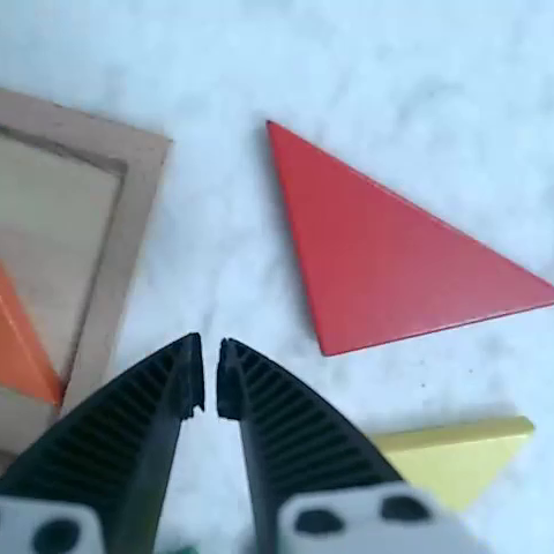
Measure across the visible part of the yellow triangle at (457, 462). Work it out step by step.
Real span: about 2.5 cm
Opposite edges: (451, 424), (464, 508)
Span in pixels = sqrt((464 - 451)^2 + (508 - 424)^2) = 85 px
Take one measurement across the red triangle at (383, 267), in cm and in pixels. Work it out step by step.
Real span: about 4.7 cm
Opposite edges: (332, 356), (419, 206)
Span in pixels = sqrt((419 - 332)^2 + (356 - 206)^2) = 173 px
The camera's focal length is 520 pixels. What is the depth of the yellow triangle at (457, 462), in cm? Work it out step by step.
Depth = focal length * real span / span in pixels = 520 * 2.5 / 85 = 15.3 cm
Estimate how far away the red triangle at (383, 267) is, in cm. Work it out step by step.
Depth = focal length * real span / span in pixels = 520 * 4.7 / 173 = 14.1 cm
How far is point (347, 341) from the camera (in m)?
0.146
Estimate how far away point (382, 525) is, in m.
0.071
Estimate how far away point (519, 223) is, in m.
0.145
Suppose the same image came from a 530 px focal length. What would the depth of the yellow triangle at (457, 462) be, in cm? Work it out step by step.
Depth = focal length * real span / span in pixels = 530 * 2.5 / 85 = 15.6 cm
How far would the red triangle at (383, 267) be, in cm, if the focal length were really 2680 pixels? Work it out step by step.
Depth = focal length * real span / span in pixels = 2680 * 4.7 / 173 = 72.8 cm
